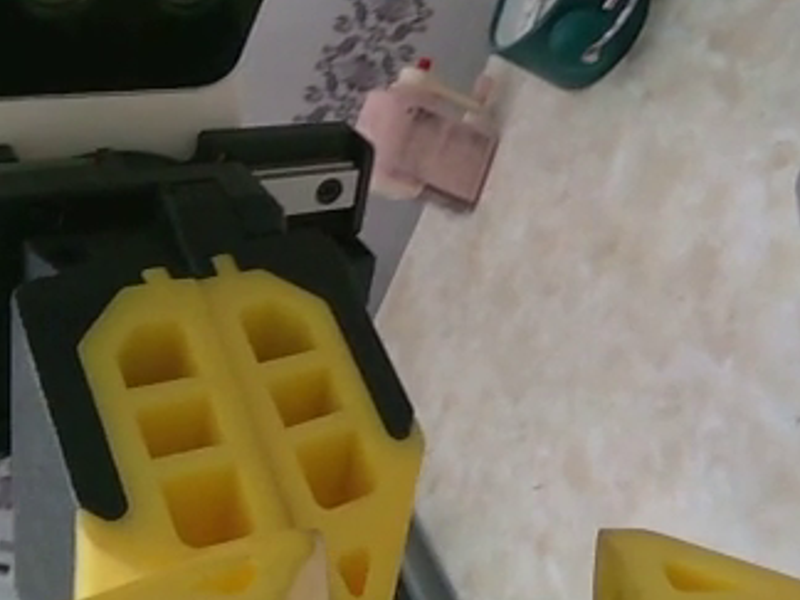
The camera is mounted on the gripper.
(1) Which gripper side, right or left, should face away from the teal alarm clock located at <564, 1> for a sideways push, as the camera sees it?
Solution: left
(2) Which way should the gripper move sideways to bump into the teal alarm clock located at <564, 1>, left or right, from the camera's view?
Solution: right
